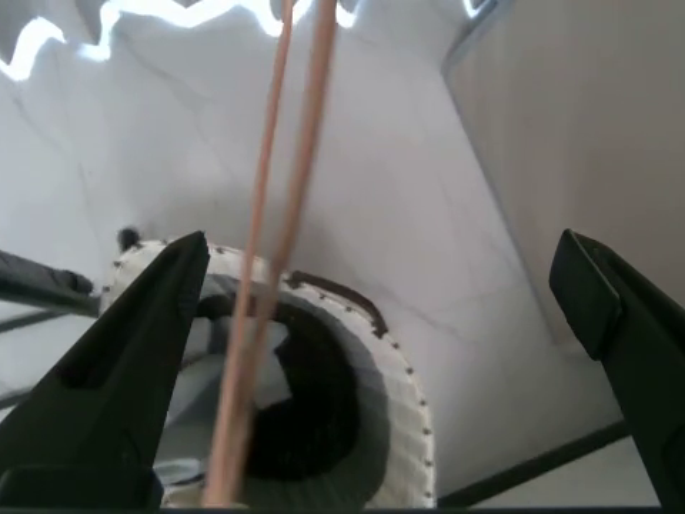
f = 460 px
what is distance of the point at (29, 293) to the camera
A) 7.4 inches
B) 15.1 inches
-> B)
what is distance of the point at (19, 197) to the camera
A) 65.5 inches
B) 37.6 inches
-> B)
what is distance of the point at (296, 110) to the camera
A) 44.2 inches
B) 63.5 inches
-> A)
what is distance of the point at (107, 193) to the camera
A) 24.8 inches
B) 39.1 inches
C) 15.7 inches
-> B)
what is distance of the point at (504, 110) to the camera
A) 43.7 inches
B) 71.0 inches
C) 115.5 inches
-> A)
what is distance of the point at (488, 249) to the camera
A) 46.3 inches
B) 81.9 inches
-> A)
